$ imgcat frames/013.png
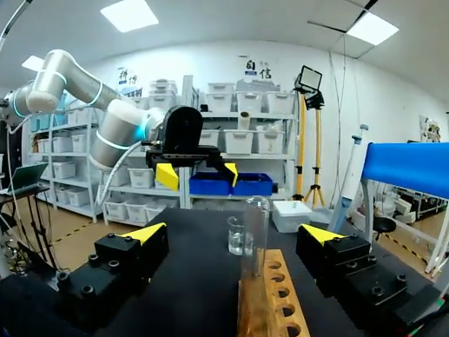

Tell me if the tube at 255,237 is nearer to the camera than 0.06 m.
No.
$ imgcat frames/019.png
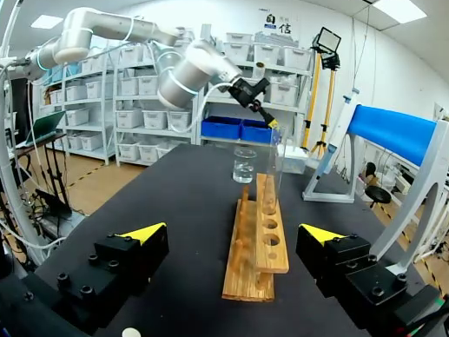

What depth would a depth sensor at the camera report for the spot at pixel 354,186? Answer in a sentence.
The depth is 0.42 m.
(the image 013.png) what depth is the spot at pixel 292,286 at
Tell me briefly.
0.18 m, roughly.
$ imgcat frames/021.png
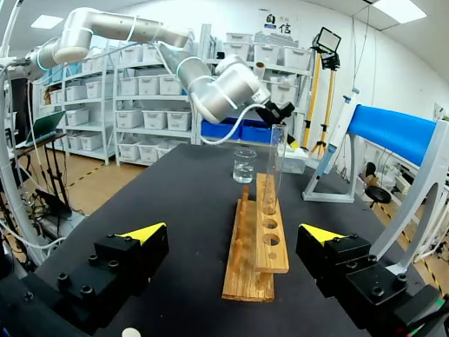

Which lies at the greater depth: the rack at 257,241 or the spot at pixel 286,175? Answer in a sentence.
I'd go with the spot at pixel 286,175.
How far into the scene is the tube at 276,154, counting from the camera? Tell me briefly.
0.22 m, roughly.
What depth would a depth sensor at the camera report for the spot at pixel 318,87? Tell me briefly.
Around 2.04 m.
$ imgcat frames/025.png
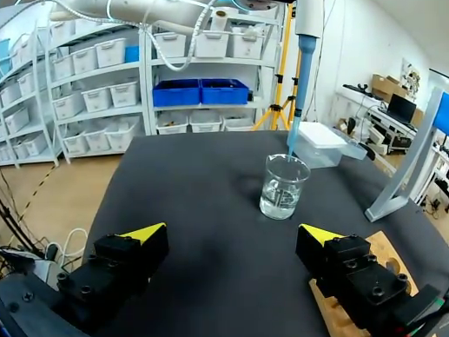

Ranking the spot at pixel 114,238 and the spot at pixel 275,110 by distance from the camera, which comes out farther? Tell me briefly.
The spot at pixel 275,110.
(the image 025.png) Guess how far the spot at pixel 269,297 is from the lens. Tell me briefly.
Somewhere near 0.17 m.
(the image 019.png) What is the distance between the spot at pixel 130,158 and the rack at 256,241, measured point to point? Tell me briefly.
approx 2.38 m
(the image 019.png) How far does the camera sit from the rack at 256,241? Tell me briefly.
Around 0.20 m.
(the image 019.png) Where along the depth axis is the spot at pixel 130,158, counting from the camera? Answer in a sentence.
Its depth is about 2.20 m.
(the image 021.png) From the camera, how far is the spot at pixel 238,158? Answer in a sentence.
The camera is 0.50 m from the spot at pixel 238,158.
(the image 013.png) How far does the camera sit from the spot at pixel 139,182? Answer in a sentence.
The camera is 1.98 m from the spot at pixel 139,182.
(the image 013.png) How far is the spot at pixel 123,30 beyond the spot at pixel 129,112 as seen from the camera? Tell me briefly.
About 1.29 m.
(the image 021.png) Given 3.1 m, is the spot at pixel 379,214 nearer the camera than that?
Yes.
